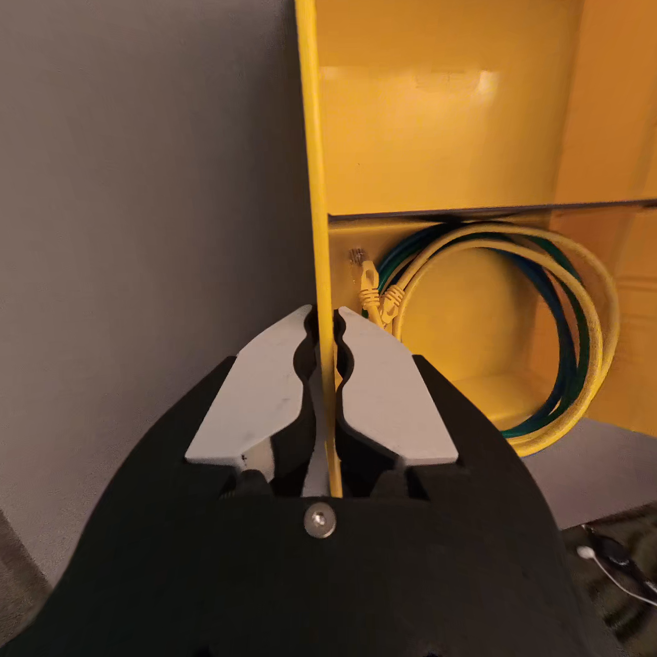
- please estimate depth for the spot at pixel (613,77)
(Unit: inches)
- 6.6 inches
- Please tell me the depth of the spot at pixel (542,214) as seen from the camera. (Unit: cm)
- 20.3 centimeters
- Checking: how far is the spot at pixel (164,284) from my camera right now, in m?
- 0.180 meters
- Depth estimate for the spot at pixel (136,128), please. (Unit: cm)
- 15.6 centimeters
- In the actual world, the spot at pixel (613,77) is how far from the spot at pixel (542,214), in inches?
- 3.1 inches
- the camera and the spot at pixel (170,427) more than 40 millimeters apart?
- yep
